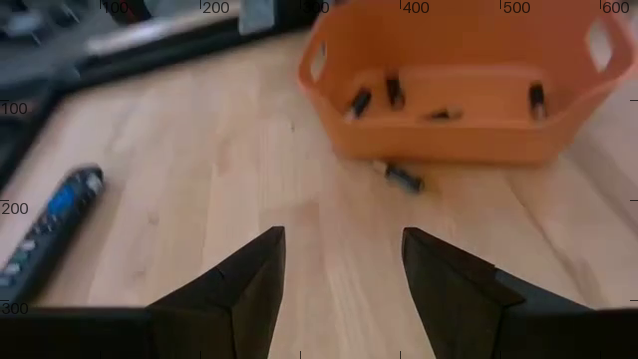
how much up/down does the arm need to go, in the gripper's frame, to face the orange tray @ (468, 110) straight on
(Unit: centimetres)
2cm up
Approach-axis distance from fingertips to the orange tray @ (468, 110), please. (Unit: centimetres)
19cm
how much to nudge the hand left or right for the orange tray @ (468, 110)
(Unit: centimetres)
12cm right
